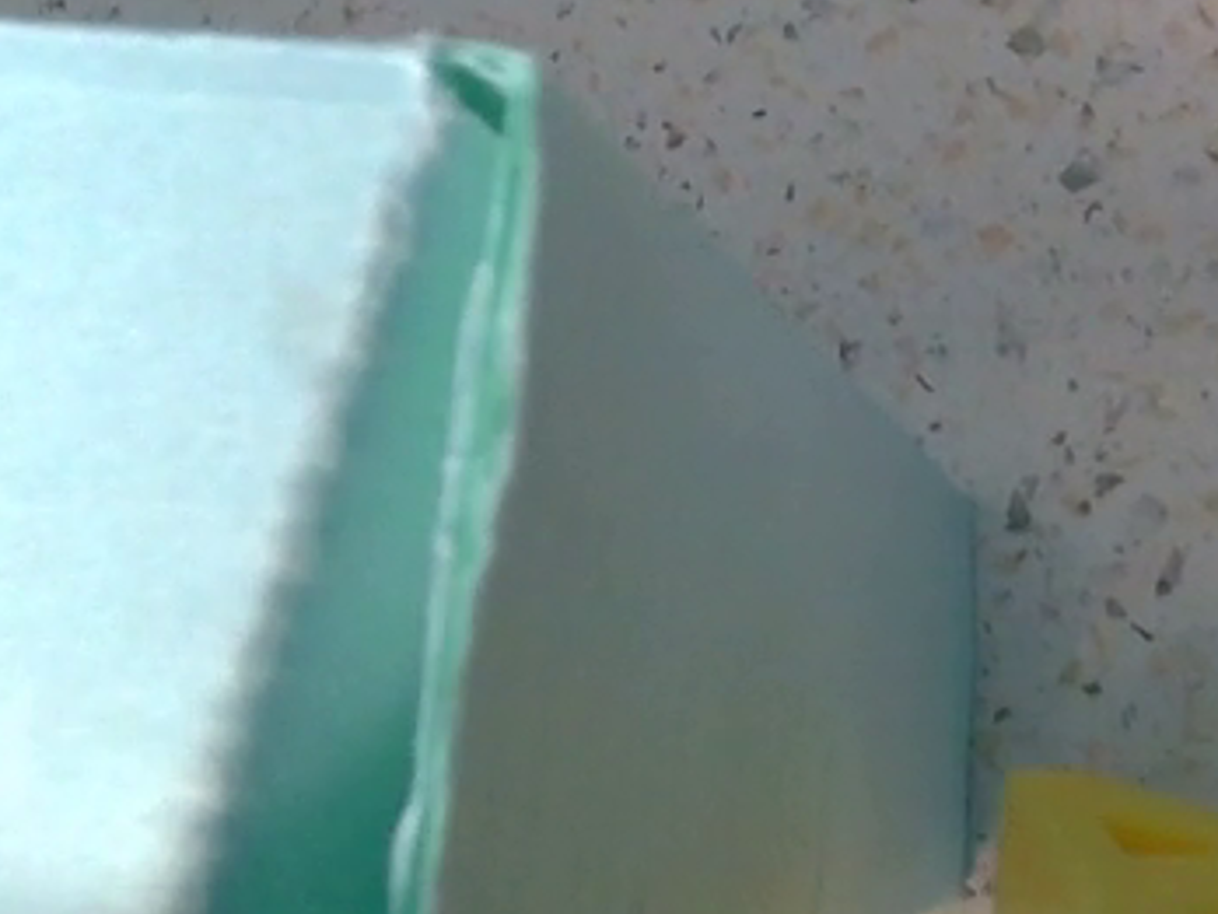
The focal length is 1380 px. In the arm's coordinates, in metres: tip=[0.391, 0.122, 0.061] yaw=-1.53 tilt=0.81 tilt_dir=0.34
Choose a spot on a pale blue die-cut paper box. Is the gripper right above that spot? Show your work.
Pale blue die-cut paper box: at (281, 604)
Spot straight below the gripper: (778, 838)
Error right in the picture ≈ -0.002 m
Error up in the picture ≈ 0.011 m
Picture right, in the arm's axes = (cos(yaw), sin(yaw)) = (cos(-1.53), sin(-1.53)) = (0.041, -0.999)
Picture up, in the arm's axes = (-sin(yaw), cos(yaw)) = (0.999, 0.041)
Move = error right × picture right + error up × picture up = -0.002 × (0.041, -0.999) + 0.011 × (0.999, 0.041) = (0.011, 0.002) m
New position = tip + move = (0.391, 0.122) + (0.011, 0.002) = (0.402, 0.124) m
Length of the move = √(0.011² + 0.002²) = 0.011 m
Lined up (within 0.02 m)? 0.011 < 0.02, so yes
